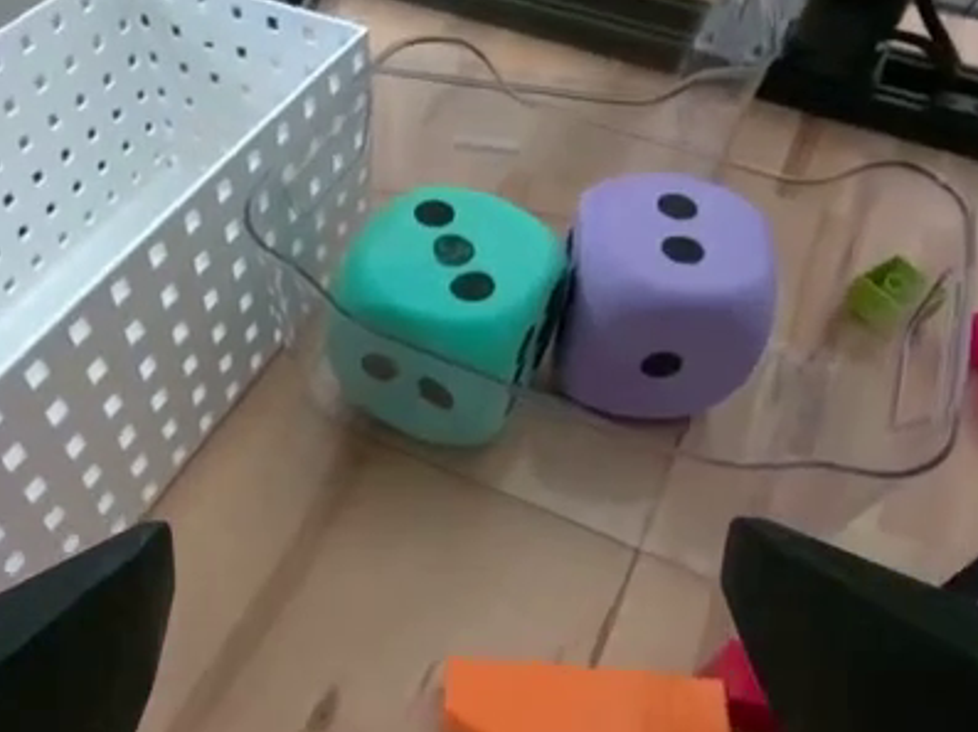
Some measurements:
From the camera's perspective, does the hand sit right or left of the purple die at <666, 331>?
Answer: left
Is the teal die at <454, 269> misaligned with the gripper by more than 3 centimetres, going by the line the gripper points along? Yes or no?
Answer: no
